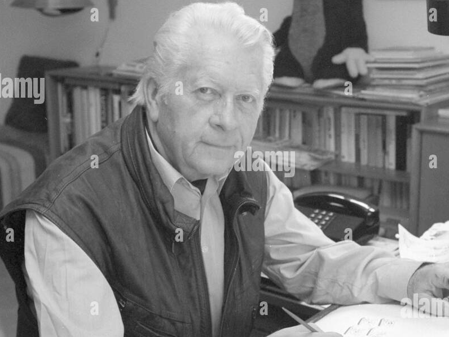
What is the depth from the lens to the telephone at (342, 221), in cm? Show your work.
Opposite edges: (294, 204), (379, 214)
Physical size across the line of sight ≈ 22.6 cm
Apparent size = √((379 − 294)² + (214 − 204)²) = 86 px
Focal length ≈ 730 px
Distance from the camera = focal length × physical size ÷ apparent size = 730 × 22.6 ÷ 86 = 191.8 cm
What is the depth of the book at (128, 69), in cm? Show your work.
Opposite edges: (113, 73), (145, 66)
Physical size across the line of sight ≈ 16.9 cm
Apparent size = √((145 − 113)² + (73 − 66)²) = 33 px
Distance from the camera = focal length × physical size ÷ apparent size = 730 × 16.9 ÷ 33 = 373.8 cm
